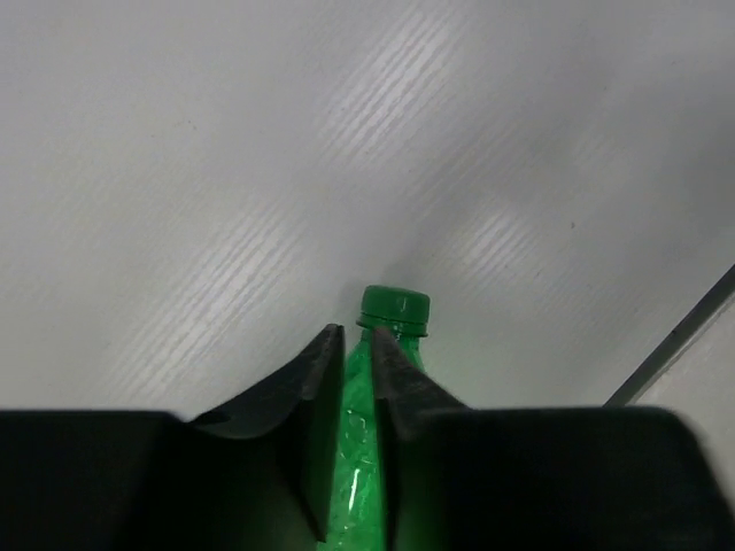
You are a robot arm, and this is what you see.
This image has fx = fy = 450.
- est. distance point (x=237, y=24) to point (x=394, y=176) (cm): 10.1
- est. distance point (x=362, y=202) to point (x=633, y=49) (cm): 15.1
- est. distance point (x=718, y=92) to point (x=621, y=82) (cm): 4.9
